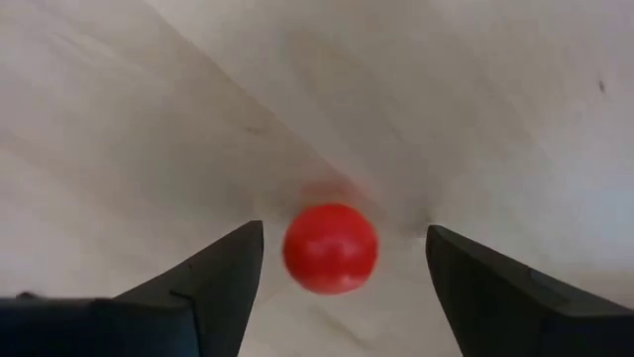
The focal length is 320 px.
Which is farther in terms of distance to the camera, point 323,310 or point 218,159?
point 323,310

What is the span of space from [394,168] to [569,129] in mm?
49

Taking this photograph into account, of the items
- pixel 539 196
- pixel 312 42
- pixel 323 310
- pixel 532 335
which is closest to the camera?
pixel 532 335

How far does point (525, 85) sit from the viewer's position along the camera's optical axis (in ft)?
0.271

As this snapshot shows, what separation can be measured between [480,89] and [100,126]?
116 mm

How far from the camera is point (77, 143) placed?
109 mm

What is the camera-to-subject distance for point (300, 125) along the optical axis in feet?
0.316

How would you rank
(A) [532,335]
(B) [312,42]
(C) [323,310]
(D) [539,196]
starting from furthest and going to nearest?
(C) [323,310], (D) [539,196], (B) [312,42], (A) [532,335]

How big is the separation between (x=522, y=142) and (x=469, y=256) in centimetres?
3.8

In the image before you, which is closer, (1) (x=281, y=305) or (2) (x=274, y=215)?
(2) (x=274, y=215)

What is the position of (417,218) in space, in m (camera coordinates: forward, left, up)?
(0.113, -0.035, -0.014)

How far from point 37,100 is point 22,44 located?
0.018m

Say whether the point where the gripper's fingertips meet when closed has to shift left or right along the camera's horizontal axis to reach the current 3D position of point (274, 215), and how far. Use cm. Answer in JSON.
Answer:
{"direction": "left", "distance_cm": 2.7}

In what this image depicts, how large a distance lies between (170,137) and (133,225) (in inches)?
2.00

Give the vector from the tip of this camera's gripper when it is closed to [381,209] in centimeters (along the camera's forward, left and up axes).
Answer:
(0.3, -1.2, 0.8)

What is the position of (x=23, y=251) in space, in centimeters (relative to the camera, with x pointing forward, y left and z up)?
(14.9, 13.8, -3.3)

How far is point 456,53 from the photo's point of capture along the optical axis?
0.262 feet

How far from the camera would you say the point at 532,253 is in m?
0.117

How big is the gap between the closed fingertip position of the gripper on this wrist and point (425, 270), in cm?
4.2

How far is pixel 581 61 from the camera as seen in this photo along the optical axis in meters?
0.078

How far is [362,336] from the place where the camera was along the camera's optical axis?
0.162 meters

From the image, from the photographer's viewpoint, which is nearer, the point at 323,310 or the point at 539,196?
the point at 539,196

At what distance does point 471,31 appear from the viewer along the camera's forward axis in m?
0.077

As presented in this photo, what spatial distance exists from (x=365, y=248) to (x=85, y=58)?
9.9 centimetres

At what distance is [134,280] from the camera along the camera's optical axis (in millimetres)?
154

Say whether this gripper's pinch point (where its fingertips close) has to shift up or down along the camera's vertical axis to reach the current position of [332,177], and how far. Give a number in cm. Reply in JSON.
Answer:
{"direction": "up", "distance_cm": 2.0}

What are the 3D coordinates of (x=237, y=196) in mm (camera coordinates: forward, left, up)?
(115, 29, -6)
